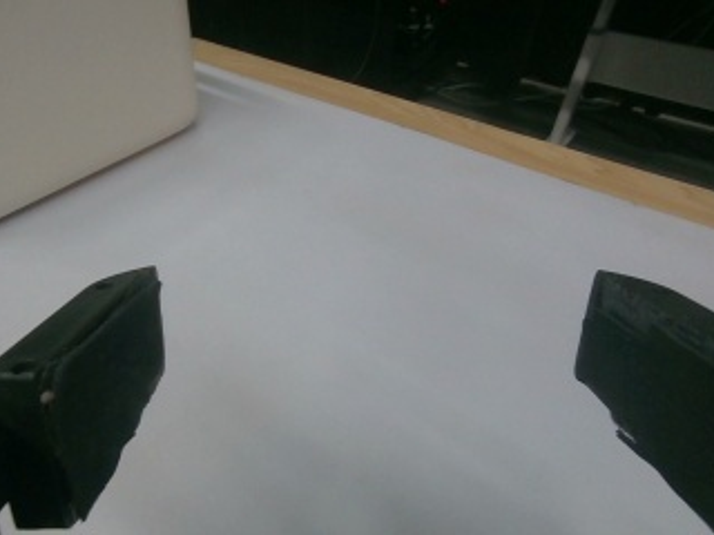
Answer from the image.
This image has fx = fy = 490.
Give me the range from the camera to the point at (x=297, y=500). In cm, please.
20.7 cm

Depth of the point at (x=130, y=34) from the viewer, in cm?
32.9 cm

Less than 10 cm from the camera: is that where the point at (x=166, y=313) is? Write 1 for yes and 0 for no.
0

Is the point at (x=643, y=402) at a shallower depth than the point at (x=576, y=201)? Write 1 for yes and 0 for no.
1

